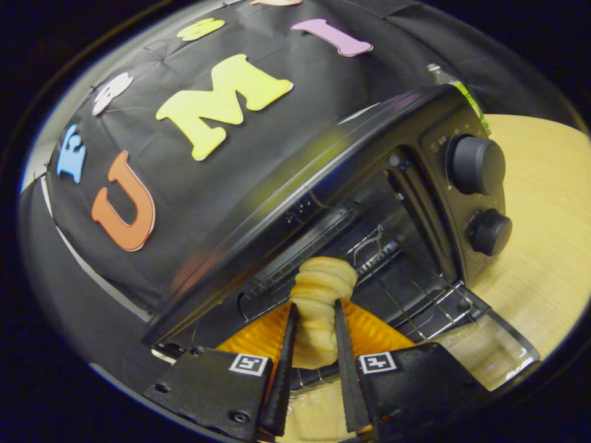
(1) From where this photo was taken, how far away is the spot at pixel (x=468, y=287)?
Solution: 4.7 inches
(2) Has the spot at pixel (x=356, y=87) got more than 30 inches of space between it and the camera?
Solution: nope
(3) Who is nearer to the camera, the spot at pixel (x=283, y=89) or the spot at pixel (x=268, y=225)?
Solution: the spot at pixel (x=268, y=225)
(4) The spot at pixel (x=194, y=112) or the spot at pixel (x=247, y=255): which one is farther away from the camera?
Solution: the spot at pixel (x=194, y=112)
(5) how far away is the spot at pixel (x=421, y=109) from the camera in this shot
Solution: 2.5 inches
(6) The spot at pixel (x=247, y=255) and the spot at pixel (x=468, y=287): distance?
Solution: 7.5 inches
